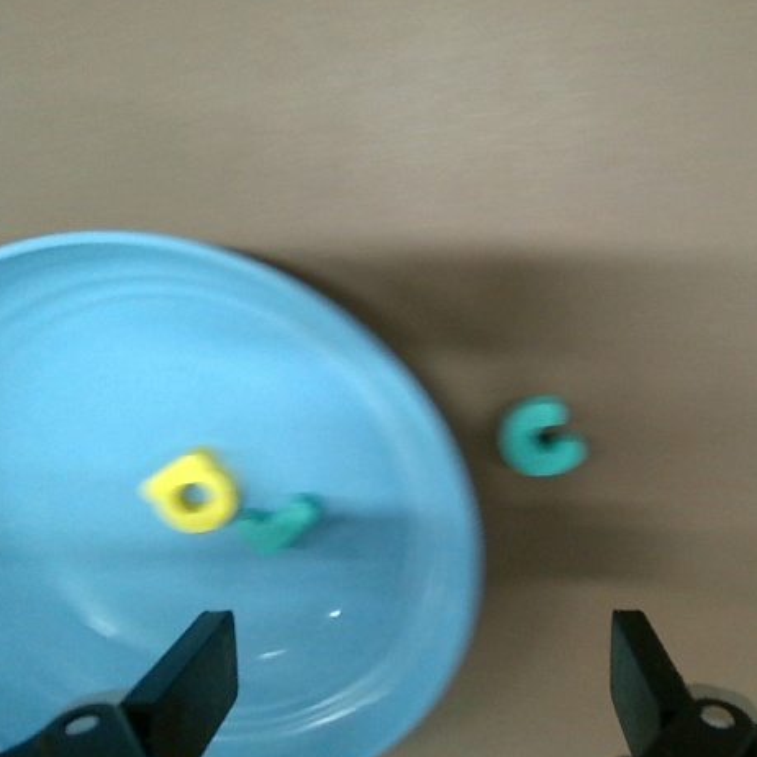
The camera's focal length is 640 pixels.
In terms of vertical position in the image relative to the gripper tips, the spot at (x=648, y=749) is further down.
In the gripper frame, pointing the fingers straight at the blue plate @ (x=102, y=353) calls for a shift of 10 centimeters left and 7 centimeters up.
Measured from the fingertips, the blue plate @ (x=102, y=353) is 13 centimeters away.
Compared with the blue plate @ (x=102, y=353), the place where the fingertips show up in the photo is lower.
